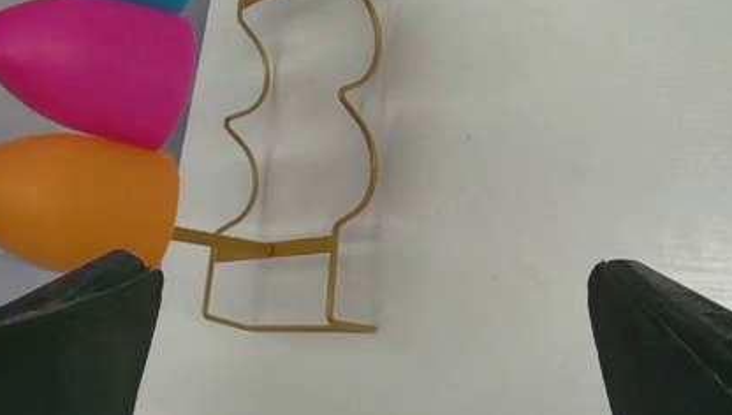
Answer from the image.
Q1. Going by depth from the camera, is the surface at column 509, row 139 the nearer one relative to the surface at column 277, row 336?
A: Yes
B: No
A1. A

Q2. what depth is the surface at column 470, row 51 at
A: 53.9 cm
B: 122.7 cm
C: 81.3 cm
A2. A

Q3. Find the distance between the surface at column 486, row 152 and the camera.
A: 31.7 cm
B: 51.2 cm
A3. B

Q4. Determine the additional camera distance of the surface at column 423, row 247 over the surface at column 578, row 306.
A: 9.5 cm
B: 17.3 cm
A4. A

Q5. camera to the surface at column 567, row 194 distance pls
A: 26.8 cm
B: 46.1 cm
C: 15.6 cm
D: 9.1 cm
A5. B

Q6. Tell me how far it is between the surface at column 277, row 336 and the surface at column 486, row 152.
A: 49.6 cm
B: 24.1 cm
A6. B

